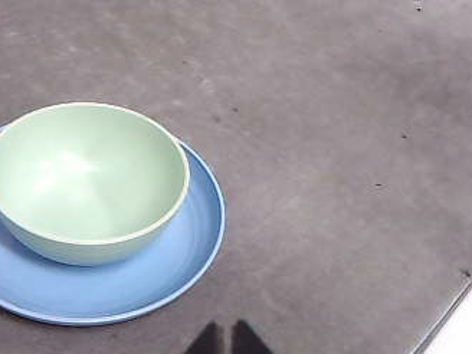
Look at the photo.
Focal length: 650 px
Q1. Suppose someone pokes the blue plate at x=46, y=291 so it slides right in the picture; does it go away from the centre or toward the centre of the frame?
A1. toward the centre

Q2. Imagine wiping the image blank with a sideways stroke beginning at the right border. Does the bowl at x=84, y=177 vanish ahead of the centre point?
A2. no

